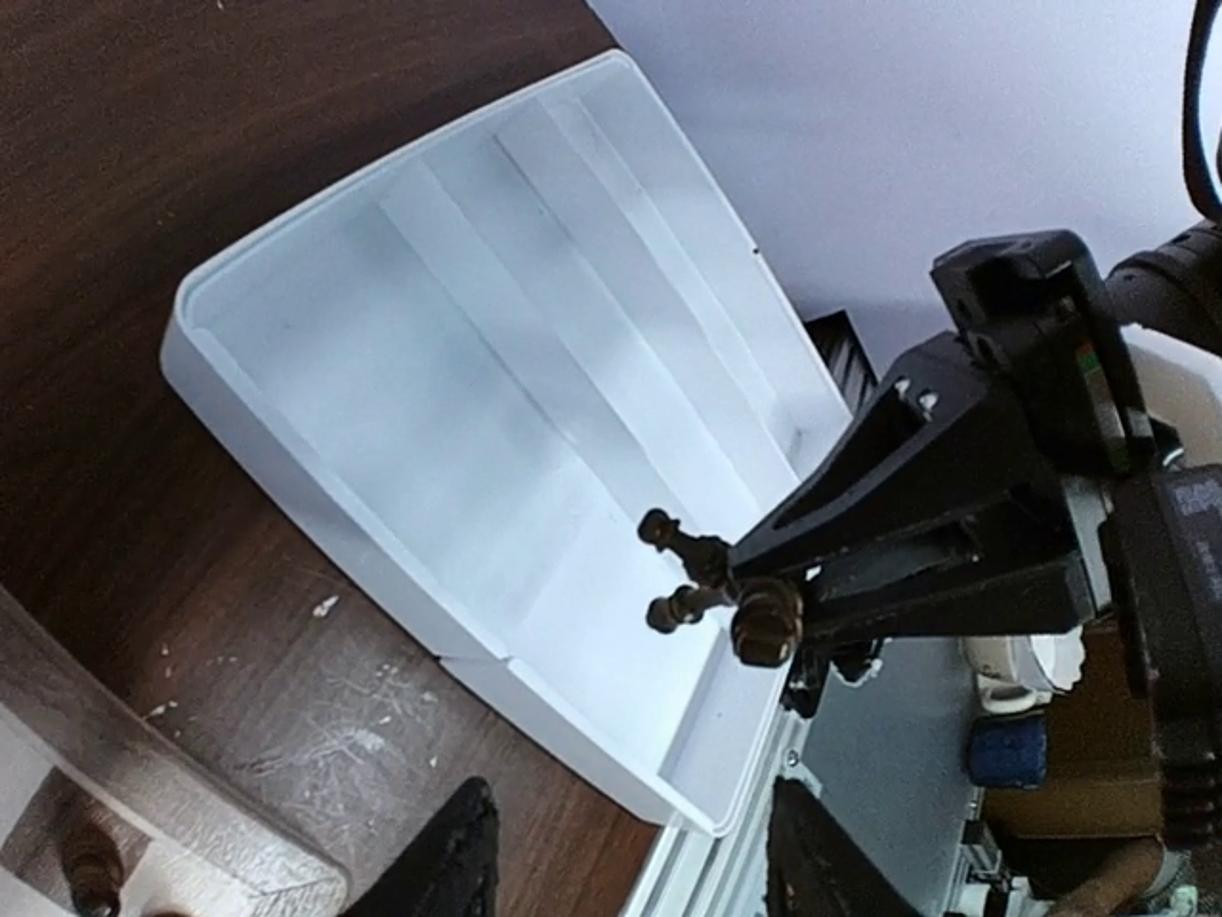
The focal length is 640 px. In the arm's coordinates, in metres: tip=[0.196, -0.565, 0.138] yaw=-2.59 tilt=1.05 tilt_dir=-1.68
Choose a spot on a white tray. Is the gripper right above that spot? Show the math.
White tray: pixel (520, 339)
Going straight down, the gripper lands at: (343, 737)
Offset right in the picture ≈ 0.042 m
Offset up in the picture ≈ 0.144 m
Picture right, in the arm's axes = (cos(yaw), sin(yaw)) = (cos(-2.59), sin(-2.59)) = (-0.852, -0.524)
Picture up, in the arm's axes = (-sin(yaw), cos(yaw)) = (0.524, -0.852)
Move = offset right · picture right + offset up · picture up = 0.042 · (-0.852, -0.524) + 0.144 · (0.524, -0.852) = (0.040, -0.145) m
New position = tip + move = (0.196, -0.565) + (0.040, -0.145) = (0.236, -0.710) m
Length of the move = √(0.040² + (-0.145)²) = 0.150 m
Lined up (within 0.02 m)? 0.150 ≥ 0.02, so no
